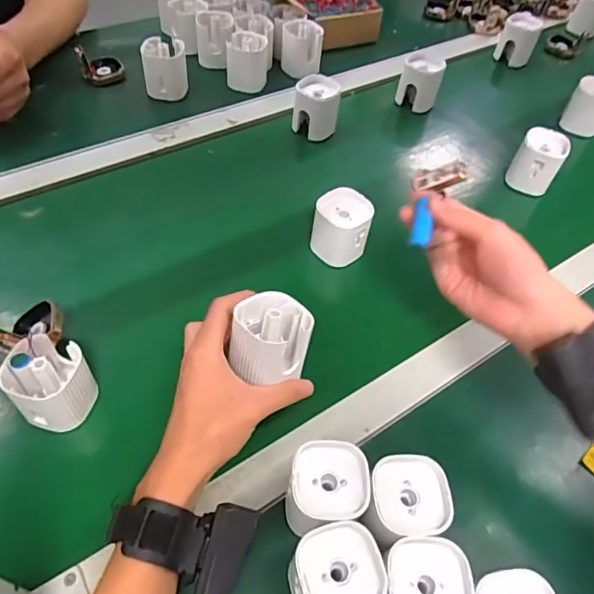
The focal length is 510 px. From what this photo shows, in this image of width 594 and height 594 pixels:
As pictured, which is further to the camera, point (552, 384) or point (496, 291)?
point (496, 291)

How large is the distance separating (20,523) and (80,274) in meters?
0.319

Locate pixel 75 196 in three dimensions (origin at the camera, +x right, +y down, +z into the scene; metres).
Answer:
(-0.278, -0.126, 0.638)

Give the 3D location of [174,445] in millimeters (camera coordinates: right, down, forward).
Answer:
(-85, 102, 350)

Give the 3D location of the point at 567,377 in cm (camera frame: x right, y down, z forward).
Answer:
(17.4, 5.1, 32.5)

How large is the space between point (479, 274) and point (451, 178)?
0.094 m

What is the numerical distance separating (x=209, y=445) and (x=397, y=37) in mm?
865

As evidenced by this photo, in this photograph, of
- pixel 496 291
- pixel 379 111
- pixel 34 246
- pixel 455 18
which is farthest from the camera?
pixel 455 18

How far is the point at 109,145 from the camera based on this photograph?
0.657 metres

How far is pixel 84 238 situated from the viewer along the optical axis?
0.638 meters

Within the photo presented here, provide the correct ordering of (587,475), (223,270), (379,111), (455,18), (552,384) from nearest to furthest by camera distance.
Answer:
(552,384), (587,475), (223,270), (379,111), (455,18)

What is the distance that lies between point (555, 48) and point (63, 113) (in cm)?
87.6

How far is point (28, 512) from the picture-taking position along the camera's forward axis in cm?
39.7

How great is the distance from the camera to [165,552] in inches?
12.27

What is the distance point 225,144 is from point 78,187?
198 mm

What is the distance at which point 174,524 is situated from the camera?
1.048 ft

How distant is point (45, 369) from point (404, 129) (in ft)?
2.052

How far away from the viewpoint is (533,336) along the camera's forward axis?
370 mm

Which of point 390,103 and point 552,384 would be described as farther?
point 390,103

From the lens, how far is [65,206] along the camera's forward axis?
0.631 metres

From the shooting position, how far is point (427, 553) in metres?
0.340

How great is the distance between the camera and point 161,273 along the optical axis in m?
0.672

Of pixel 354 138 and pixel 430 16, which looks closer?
pixel 354 138
